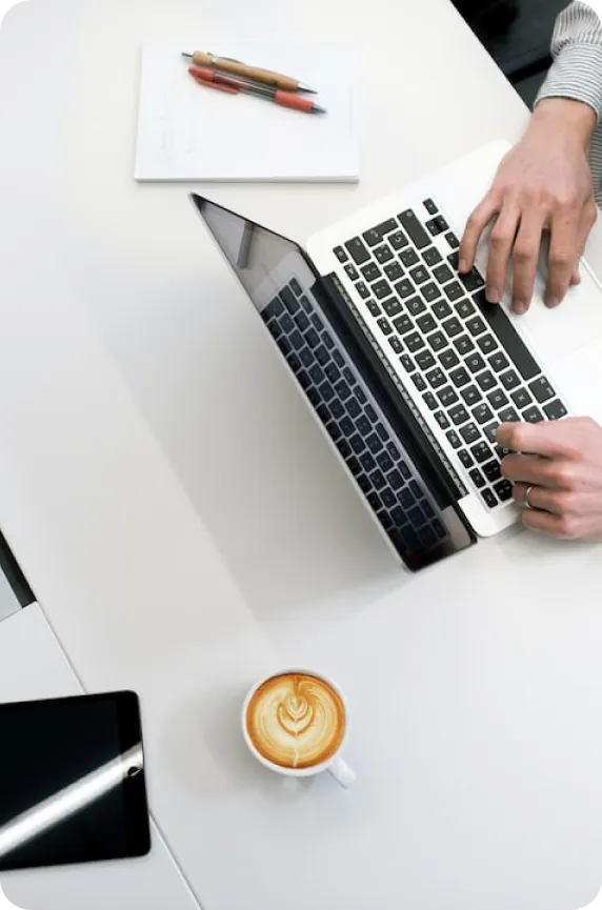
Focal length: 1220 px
Could you tell me the width of the pen near (247,72) (metres)?
Answer: 0.012m
What is the real-world size of the pen near (247,72) at its longest?
A. 0.135m
B. 0.217m
Answer: A.
The white coffee cup near (313,769) and the pen near (247,72): which is further from the camera?
A. the pen
B. the white coffee cup
Answer: A.
